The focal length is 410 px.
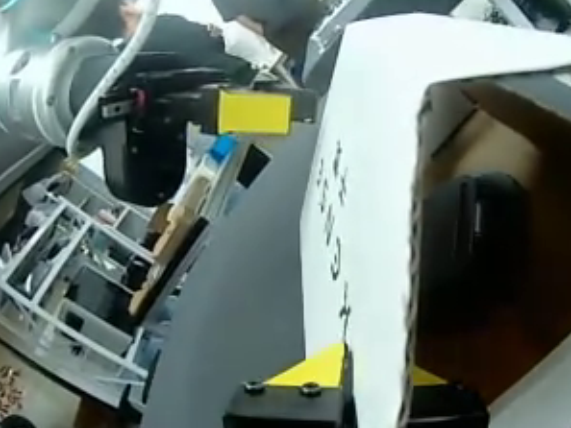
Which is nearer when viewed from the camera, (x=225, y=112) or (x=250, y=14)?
(x=225, y=112)

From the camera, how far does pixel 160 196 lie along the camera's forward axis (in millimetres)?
297

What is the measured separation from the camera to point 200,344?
0.520 metres

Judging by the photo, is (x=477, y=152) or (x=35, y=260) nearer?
(x=477, y=152)

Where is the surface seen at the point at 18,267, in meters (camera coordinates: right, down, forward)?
(-2.059, 0.410, 2.583)

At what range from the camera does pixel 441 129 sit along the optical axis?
0.280m

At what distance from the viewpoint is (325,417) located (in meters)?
0.069

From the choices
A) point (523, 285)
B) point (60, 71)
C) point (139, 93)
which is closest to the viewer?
point (523, 285)

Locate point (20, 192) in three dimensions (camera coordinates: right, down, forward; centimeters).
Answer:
(-299.9, -20.7, 383.0)

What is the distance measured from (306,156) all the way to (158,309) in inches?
55.14

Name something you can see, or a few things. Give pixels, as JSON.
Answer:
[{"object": "lid", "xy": [354, 171]}]

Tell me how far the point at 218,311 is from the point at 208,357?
7.6 cm

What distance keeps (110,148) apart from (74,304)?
2.946 metres

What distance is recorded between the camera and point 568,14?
114.5cm

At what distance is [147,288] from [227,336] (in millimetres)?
1413

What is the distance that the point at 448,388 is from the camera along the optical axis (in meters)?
0.079

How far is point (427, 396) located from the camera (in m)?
0.077

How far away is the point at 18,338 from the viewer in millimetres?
2621
